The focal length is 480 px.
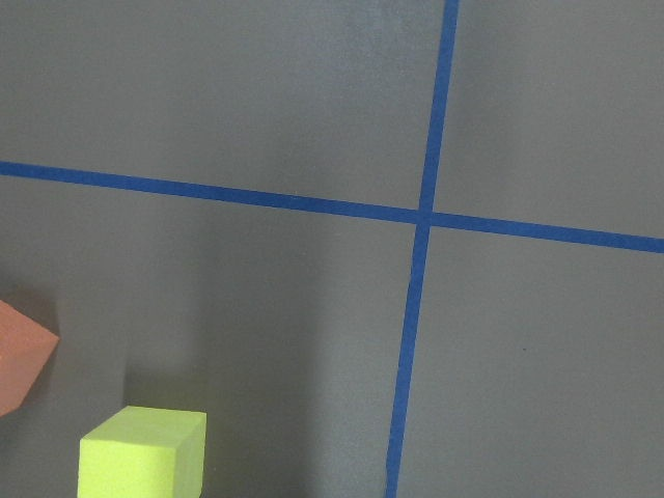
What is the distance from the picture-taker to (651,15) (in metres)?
0.335

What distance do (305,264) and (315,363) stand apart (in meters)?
0.073

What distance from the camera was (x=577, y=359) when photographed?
341 mm

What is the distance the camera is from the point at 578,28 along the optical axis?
337 millimetres

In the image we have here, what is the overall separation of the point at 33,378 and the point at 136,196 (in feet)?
0.508

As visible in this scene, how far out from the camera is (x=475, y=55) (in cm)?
34.1

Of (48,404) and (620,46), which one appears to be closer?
(620,46)

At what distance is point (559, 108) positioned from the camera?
1.112 ft

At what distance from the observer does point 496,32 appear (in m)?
0.340

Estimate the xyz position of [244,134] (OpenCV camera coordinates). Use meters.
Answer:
(-0.064, -0.082, 0.349)

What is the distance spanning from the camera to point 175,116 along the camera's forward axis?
351mm

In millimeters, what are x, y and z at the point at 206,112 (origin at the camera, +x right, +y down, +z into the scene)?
(-92, -99, 350)

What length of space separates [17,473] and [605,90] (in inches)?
20.33

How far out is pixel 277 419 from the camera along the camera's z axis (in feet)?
1.149

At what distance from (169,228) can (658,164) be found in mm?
353

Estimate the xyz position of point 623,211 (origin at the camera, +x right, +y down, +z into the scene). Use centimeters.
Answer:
(20.6, -2.6, 33.8)

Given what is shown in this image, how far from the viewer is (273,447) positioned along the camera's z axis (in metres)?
0.350

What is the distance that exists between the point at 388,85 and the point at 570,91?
0.128 meters

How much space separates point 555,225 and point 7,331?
0.388 m
